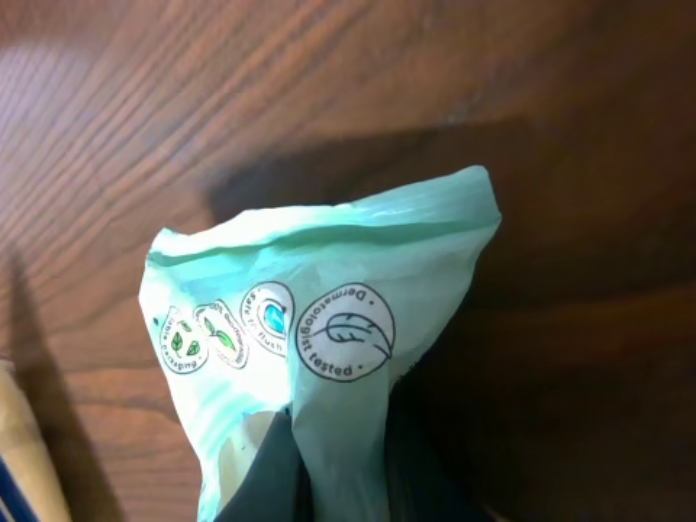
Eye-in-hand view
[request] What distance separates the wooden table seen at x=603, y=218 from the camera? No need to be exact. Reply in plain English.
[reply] Approximately 7 cm.
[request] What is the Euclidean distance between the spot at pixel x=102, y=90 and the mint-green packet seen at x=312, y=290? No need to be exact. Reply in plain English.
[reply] approx 12 cm
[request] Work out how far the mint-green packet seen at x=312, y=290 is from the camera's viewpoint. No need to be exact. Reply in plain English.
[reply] Roughly 8 cm.
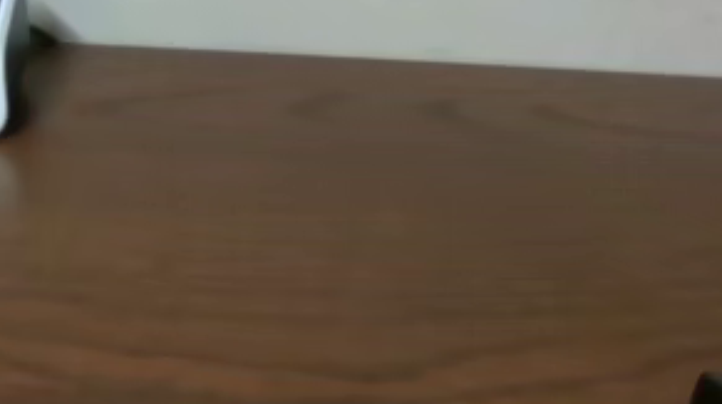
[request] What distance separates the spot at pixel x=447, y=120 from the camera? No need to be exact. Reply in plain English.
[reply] Approximately 55 cm.
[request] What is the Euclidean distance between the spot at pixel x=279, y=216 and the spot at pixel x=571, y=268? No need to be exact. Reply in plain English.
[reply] approx 15 cm
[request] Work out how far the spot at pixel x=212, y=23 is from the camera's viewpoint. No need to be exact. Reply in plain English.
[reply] Roughly 60 cm.
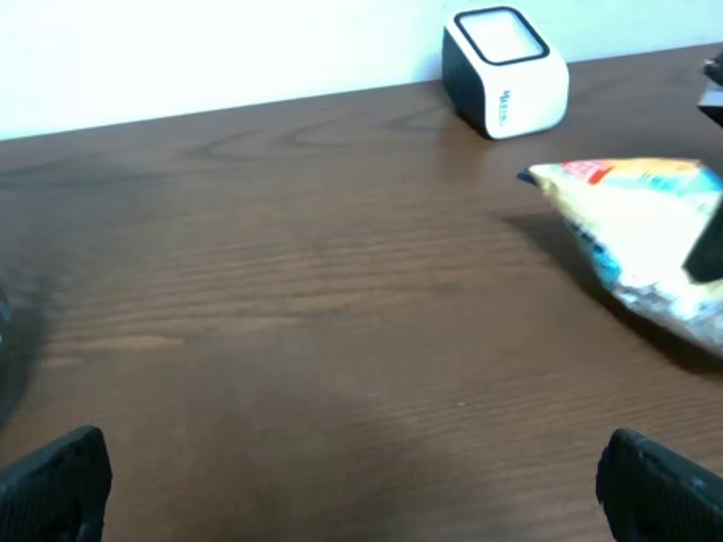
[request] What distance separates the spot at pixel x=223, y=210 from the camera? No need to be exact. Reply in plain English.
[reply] Approximately 42 cm.
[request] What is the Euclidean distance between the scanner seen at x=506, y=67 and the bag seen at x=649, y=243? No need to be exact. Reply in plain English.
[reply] approx 24 cm
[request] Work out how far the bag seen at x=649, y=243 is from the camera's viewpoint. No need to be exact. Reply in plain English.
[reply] Roughly 28 cm.
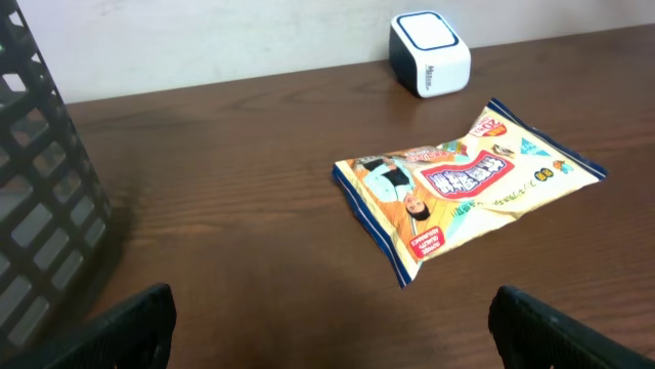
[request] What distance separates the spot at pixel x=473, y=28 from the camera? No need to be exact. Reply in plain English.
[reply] Approximately 60 cm.
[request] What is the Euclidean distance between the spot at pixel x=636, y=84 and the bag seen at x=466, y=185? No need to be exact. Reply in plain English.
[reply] approx 40 cm
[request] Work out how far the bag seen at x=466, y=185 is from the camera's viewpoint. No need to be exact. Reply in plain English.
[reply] Roughly 30 cm.
